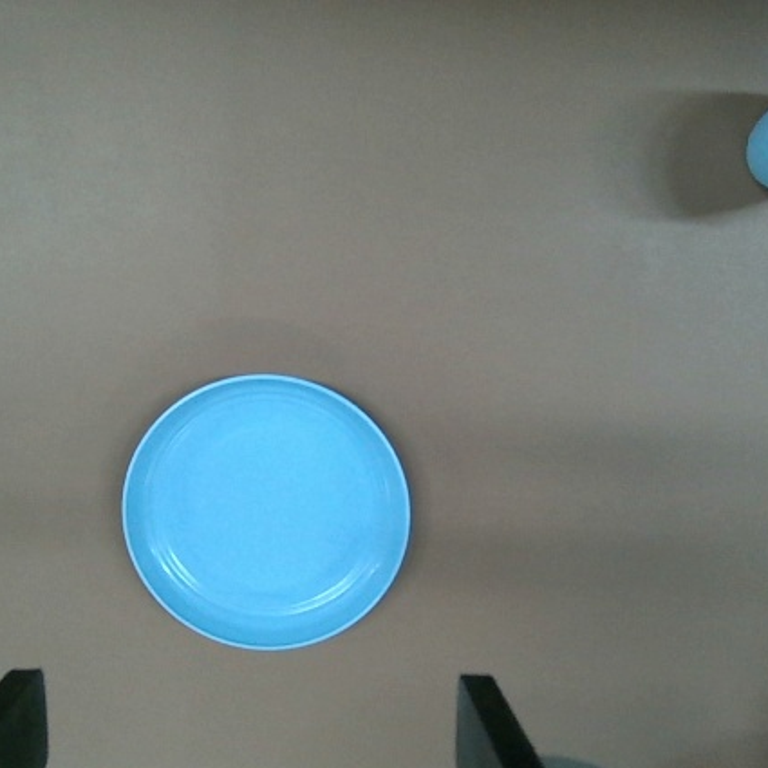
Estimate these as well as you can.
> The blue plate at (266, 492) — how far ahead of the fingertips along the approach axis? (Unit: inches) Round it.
Something like 13in.
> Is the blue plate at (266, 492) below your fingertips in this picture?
No.
